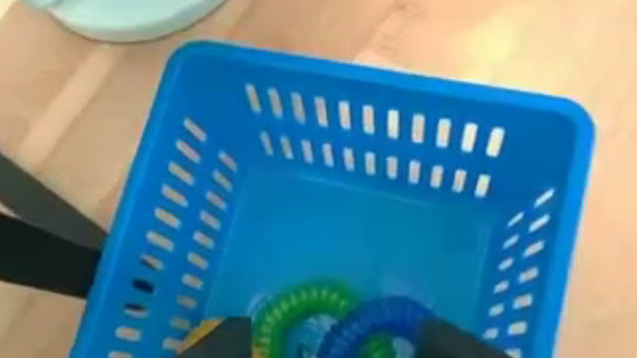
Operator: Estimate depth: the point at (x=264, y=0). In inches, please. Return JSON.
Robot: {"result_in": 10.0}
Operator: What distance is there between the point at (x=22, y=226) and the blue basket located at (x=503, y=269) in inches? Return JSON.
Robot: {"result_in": 5.3}
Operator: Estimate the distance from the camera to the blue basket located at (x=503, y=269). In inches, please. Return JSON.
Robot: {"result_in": 7.6}
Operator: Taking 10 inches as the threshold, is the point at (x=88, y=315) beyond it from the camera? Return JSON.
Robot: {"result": false}
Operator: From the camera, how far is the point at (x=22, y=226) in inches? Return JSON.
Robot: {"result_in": 5.4}
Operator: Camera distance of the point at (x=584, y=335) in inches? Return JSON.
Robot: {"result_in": 7.8}
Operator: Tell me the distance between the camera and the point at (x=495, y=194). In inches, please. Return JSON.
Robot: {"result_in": 7.9}
